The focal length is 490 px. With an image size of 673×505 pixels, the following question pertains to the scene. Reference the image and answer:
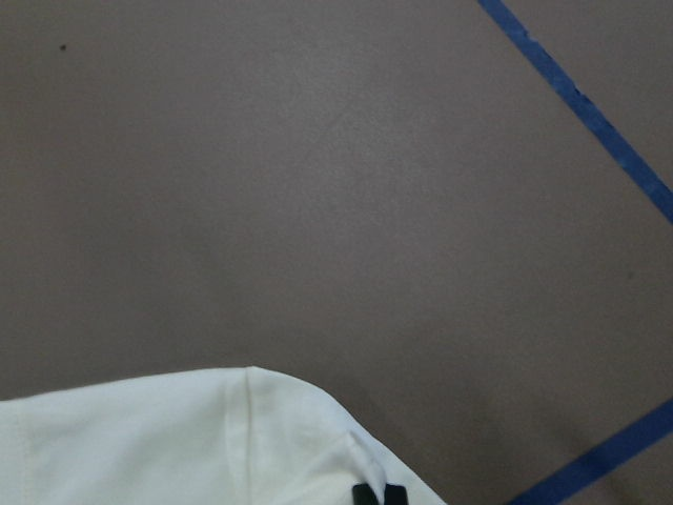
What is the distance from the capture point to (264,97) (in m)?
0.257

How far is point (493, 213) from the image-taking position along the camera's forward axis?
22.4 centimetres

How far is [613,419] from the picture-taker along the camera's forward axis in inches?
7.63

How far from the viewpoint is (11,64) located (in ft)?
0.935

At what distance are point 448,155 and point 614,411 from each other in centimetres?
13.1

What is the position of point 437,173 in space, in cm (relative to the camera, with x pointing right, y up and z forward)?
(4.8, 3.7, 23.3)

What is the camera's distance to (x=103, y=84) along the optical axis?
0.893 ft

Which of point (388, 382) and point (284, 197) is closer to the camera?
point (388, 382)

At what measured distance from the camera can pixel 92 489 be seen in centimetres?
20.6

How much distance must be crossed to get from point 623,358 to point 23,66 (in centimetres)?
34.8

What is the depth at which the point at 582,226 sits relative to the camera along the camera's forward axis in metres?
0.218

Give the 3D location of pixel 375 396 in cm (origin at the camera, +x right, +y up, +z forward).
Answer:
(1.6, -6.2, 20.7)

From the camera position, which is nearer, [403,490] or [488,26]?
[403,490]

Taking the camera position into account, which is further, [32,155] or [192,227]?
[32,155]

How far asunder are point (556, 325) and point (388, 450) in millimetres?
89

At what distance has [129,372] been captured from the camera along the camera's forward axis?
22.2cm

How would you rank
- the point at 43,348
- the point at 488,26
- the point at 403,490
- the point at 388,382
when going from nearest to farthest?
the point at 403,490, the point at 388,382, the point at 43,348, the point at 488,26

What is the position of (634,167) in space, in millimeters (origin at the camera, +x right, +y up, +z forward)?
(136, 38, 222)

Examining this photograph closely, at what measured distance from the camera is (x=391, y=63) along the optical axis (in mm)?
254

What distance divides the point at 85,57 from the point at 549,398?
0.300 m

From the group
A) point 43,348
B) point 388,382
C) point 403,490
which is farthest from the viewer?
point 43,348

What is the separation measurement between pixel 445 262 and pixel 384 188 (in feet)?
0.151
